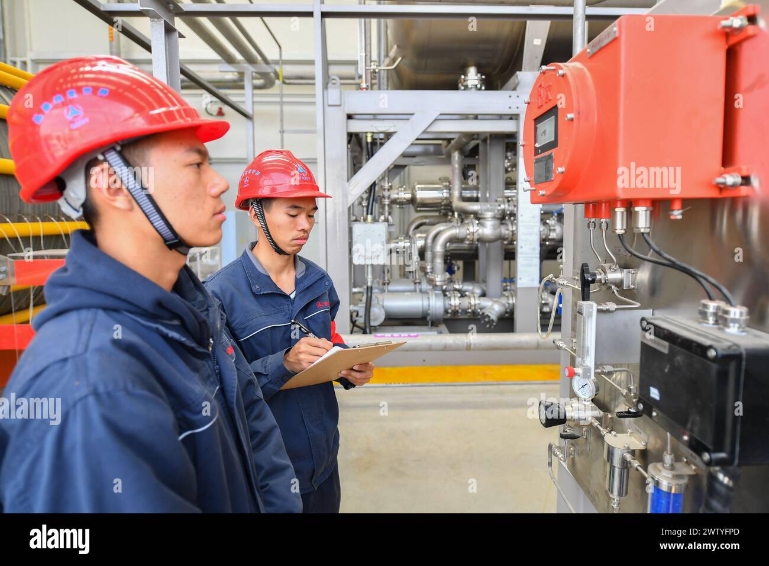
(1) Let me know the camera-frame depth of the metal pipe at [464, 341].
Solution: Looking through the camera, the metal pipe at [464, 341] is about 120.0 in away.
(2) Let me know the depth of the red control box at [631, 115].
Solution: Looking through the camera, the red control box at [631, 115] is about 36.6 in away.
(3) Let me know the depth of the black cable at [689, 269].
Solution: Looking through the camera, the black cable at [689, 269] is about 37.4 in away.
